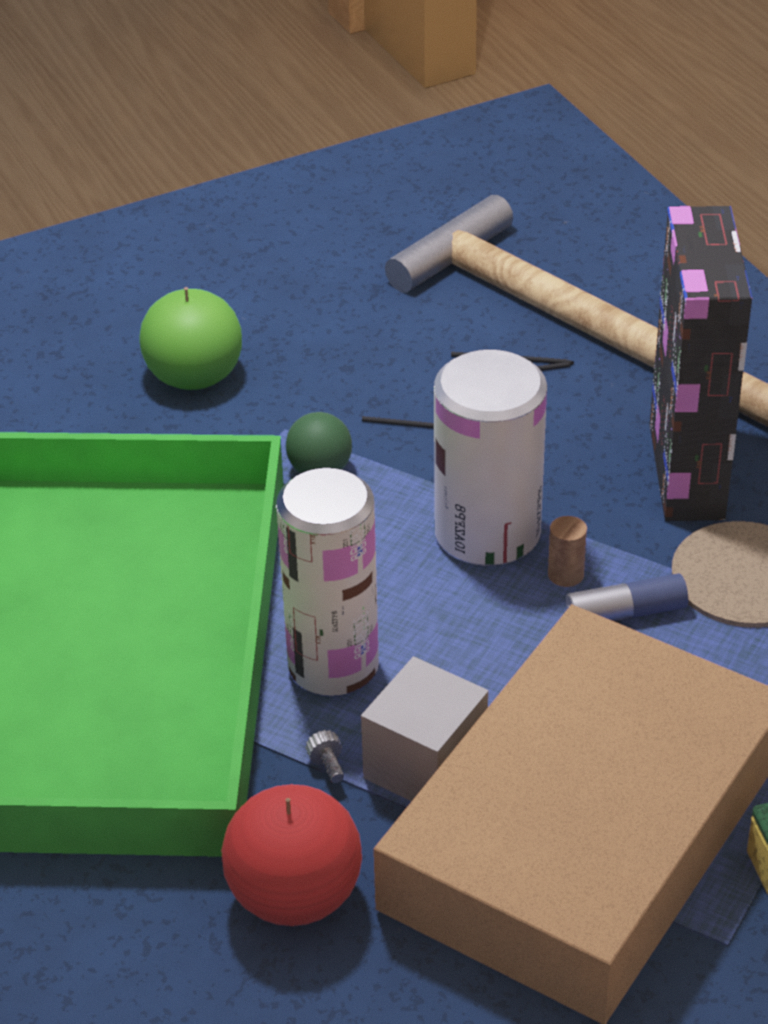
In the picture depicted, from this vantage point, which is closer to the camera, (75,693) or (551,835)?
(551,835)

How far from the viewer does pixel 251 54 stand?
3.248 meters

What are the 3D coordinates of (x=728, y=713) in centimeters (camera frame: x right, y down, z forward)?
(18.5, 10.8, 112.7)

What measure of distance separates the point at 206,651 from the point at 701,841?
32.2cm

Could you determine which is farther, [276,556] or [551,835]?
[276,556]

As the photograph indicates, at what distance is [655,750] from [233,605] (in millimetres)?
289

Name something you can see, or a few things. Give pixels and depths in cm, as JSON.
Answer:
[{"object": "box", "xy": [699, 361], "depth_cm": 123.5}, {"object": "can", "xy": [329, 581], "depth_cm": 114.5}]

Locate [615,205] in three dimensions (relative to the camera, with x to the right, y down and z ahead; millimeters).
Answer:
(174, -231, 1585)

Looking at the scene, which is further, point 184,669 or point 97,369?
point 97,369

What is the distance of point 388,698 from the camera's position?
3.738 ft

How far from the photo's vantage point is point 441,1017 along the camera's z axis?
1.048 meters

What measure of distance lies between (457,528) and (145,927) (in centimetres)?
32.1

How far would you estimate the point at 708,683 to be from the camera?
1143 millimetres

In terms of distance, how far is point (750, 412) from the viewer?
138.0 centimetres

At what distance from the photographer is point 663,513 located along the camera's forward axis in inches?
52.13

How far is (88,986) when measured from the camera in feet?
3.497

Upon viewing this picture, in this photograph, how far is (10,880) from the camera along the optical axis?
1117 mm

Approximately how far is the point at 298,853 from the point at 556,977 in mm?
142
